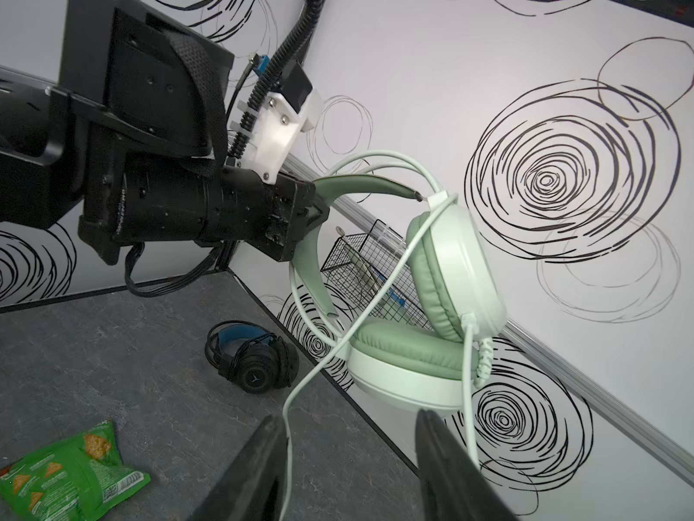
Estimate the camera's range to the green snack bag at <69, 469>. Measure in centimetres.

roughly 39.7 cm

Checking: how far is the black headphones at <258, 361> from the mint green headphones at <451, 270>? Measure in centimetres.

roughly 55.2 cm

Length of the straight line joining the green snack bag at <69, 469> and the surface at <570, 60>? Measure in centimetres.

roughly 98.7 cm

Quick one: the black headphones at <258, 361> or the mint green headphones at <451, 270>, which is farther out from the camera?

the black headphones

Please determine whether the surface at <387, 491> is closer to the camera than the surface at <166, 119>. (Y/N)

N

